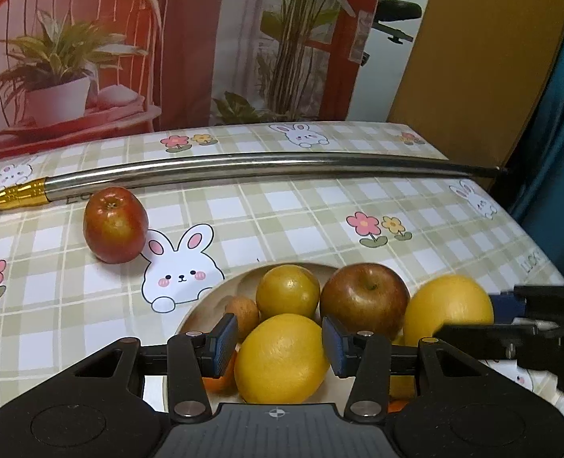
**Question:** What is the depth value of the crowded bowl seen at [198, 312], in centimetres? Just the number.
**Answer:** 19.4

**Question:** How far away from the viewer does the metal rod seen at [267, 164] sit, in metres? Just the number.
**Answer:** 0.351

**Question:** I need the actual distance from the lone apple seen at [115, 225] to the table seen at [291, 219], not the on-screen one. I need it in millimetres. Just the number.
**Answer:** 177

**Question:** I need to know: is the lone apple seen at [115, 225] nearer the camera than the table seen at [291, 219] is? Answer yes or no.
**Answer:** yes

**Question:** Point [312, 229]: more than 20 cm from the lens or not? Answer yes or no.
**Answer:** yes

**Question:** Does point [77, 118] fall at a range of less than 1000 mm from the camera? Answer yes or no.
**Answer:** yes

